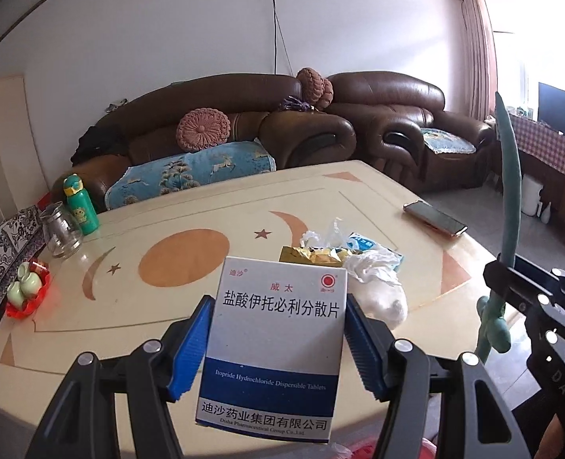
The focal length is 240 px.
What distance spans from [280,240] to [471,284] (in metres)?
0.394

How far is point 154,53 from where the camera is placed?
53.59 inches

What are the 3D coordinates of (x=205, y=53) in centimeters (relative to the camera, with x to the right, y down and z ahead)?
(-60.3, -140.7, 148.5)

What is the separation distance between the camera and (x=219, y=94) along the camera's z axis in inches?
58.45

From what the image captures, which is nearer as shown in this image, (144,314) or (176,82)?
(144,314)

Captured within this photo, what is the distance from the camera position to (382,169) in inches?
55.04

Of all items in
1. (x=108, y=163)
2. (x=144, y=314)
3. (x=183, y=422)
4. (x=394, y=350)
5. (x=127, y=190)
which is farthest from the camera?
(x=108, y=163)

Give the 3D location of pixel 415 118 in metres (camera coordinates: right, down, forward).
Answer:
(1.176, -0.987, 1.752)

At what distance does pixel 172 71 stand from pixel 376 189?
5.955 ft

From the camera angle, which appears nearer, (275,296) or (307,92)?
(275,296)

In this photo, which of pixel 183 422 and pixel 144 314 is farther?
pixel 144 314

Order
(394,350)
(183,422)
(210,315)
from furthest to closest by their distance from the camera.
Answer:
1. (183,422)
2. (210,315)
3. (394,350)

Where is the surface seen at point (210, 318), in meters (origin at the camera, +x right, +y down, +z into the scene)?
(-0.033, 0.041, 0.105)

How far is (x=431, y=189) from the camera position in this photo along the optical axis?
1.539m

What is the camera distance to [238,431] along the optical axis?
2.99 inches

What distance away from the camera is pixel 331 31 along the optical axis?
1.581 m

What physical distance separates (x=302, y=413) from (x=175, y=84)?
200.3 centimetres

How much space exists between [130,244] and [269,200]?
396 mm

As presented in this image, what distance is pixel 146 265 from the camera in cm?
46.5

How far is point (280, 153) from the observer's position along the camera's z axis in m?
1.230

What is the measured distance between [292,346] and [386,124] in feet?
4.809

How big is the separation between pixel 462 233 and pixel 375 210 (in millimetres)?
233

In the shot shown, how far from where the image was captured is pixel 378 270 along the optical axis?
0.968ft
